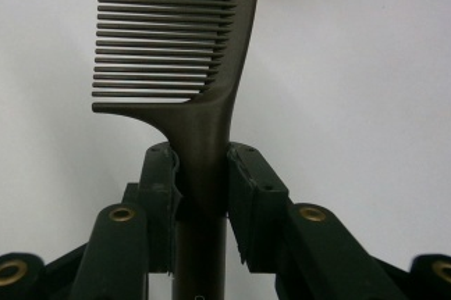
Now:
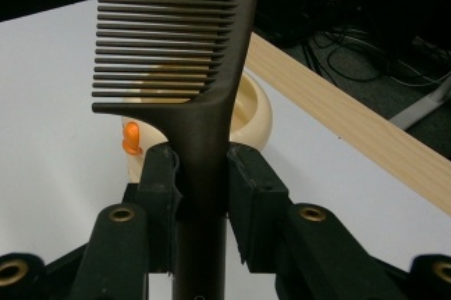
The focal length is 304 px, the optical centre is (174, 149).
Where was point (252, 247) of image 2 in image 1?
on the gripper
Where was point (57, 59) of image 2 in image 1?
out of view
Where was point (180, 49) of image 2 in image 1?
moved
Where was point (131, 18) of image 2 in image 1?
moved
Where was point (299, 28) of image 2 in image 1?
out of view
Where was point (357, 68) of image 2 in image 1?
out of view
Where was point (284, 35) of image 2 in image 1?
out of view
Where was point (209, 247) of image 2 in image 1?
on the gripper
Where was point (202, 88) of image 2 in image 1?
moved
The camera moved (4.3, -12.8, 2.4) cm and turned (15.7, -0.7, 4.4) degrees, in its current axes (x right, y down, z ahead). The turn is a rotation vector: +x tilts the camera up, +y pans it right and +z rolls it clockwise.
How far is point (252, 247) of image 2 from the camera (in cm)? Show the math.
Match in image 1: it moves with the camera, so can't triangulate
Depth by eye ≈ 7.7 cm
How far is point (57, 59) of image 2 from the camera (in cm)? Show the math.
Match in image 1: out of view, so can't triangulate
Depth by eye ≈ 37.7 cm
